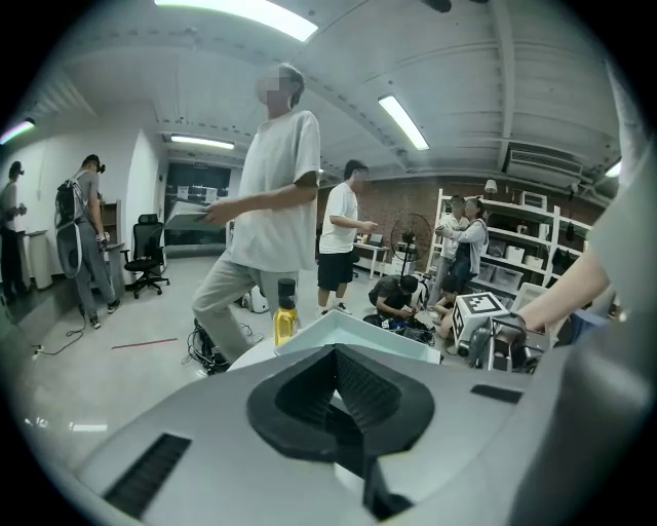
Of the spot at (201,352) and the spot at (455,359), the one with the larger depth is the spot at (455,359).
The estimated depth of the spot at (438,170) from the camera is 2.50 m.
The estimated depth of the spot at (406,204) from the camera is 3.19 m.
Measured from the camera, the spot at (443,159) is 2.33 m away.
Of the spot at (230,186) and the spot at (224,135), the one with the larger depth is the spot at (230,186).
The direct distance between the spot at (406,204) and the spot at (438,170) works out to 1.03 m.
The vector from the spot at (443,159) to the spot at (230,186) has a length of 5.48 m.
